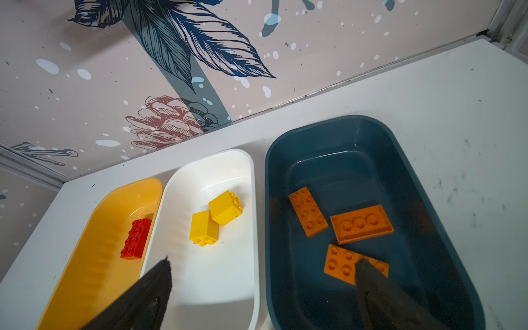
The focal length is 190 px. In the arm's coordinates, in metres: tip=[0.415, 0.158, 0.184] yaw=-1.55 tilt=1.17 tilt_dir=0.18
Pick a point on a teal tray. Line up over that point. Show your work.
Teal tray: at (397, 150)
Where the gripper would land: (313, 298)
Offset right in the image ≈ 0.125 m
Offset up in the image ≈ 0.123 m
Image right, in the arm's axes = (cos(yaw), sin(yaw)) = (cos(-1.55), sin(-1.55)) = (0.021, -1.000)
Image up, in the arm's axes = (-sin(yaw), cos(yaw)) = (1.000, 0.021)
Move = offset right × image right + offset up × image up = 0.125 × (0.021, -1.000) + 0.123 × (1.000, 0.021) = (0.126, -0.122) m
Goal = tip + move = (0.415, 0.158) + (0.126, -0.122) = (0.541, 0.036) m
Distance to move = √(0.126² + (-0.122)²) = 0.175 m
Lined up before moving (within 0.02 m)? 0.175 ≥ 0.02, so no
